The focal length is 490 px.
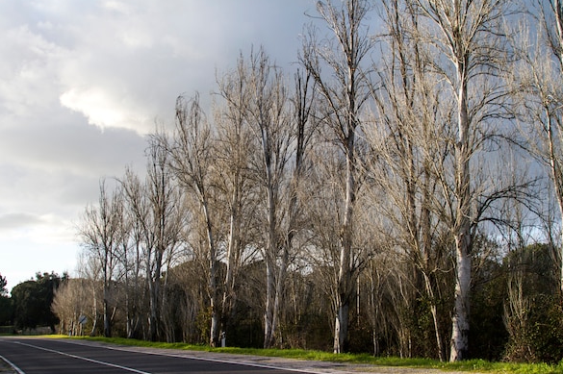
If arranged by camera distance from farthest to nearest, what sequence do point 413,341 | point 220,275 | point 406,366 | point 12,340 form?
point 12,340 > point 220,275 > point 413,341 > point 406,366

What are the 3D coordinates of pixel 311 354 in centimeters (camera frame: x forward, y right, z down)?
(1568, 97, 543)

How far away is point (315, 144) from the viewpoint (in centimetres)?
2234

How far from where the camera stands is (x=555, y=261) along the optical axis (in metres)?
17.9

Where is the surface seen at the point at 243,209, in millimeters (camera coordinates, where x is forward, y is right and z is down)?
(24703, -1910, 1127)

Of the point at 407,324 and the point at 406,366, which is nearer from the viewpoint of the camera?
the point at 406,366

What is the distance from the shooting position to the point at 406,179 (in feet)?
48.5

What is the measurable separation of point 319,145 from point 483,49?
906cm

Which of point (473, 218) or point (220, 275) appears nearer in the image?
point (473, 218)

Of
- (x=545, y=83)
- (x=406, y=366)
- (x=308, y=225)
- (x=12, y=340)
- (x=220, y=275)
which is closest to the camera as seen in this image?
(x=406, y=366)

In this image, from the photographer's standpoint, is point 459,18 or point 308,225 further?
point 308,225

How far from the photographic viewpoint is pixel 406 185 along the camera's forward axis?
15.0m

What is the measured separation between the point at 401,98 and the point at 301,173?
26.2 feet

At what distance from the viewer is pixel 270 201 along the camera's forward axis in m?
22.3

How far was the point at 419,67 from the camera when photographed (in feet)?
51.7

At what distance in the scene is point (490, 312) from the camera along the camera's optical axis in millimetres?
16314

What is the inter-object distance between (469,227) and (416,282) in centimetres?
470

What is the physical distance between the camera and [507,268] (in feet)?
58.1

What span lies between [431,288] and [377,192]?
367 cm

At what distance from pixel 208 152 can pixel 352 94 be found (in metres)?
9.84

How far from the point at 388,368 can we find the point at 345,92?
34.0ft

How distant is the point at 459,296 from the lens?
13.2m

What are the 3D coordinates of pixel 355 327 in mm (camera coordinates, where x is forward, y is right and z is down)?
(21252, 3256, 6174)
